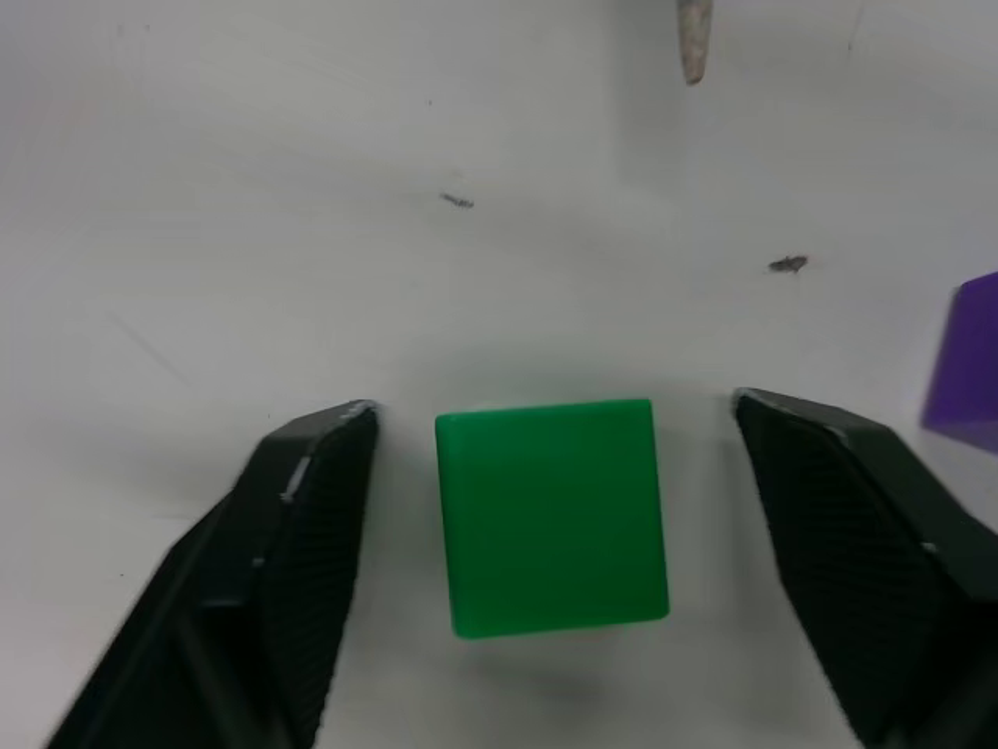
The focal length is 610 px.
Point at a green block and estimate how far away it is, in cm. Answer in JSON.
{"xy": [549, 487], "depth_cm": 8.3}
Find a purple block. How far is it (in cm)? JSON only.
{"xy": [961, 406], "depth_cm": 10.0}
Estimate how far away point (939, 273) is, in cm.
11.2
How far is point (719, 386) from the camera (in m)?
0.105
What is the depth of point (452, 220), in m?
0.107
